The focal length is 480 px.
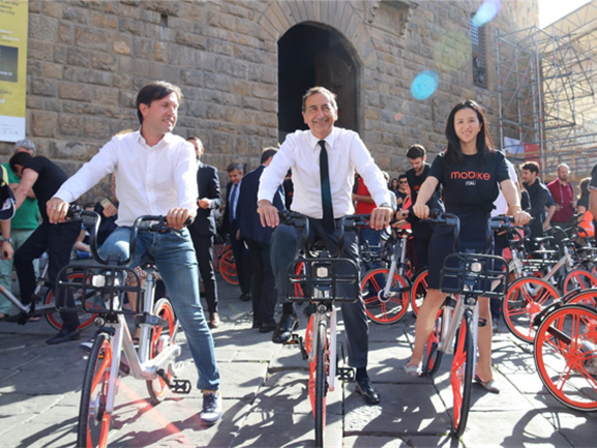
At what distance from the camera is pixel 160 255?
277 cm

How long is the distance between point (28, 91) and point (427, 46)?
355 inches

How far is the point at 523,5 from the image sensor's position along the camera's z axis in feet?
51.5

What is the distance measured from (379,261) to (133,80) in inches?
188

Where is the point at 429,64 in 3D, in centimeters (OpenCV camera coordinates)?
(329, -399, 1193)

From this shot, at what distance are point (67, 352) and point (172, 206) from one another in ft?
7.02

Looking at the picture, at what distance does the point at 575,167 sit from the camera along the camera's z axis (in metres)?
16.3

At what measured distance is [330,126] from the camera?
2.98 metres

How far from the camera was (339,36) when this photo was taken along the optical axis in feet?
34.1

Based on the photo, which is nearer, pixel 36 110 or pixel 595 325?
pixel 595 325

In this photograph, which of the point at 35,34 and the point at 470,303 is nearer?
the point at 470,303

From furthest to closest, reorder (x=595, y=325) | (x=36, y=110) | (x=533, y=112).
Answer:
1. (x=533, y=112)
2. (x=36, y=110)
3. (x=595, y=325)

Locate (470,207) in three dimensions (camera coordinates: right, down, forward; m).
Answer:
(1.17, -0.11, 3.25)

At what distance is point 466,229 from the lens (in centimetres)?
323

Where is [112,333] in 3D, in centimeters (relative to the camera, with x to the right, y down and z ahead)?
(-87, 51, 225)

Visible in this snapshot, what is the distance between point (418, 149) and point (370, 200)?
3.07 feet

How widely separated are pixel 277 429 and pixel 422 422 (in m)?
0.83

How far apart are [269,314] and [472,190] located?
2.53 m

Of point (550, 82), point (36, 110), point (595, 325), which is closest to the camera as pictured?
point (595, 325)

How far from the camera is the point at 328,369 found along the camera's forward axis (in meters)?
2.54

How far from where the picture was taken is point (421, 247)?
18.9 ft

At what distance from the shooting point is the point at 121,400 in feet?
10.2

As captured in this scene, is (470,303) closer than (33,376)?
Yes
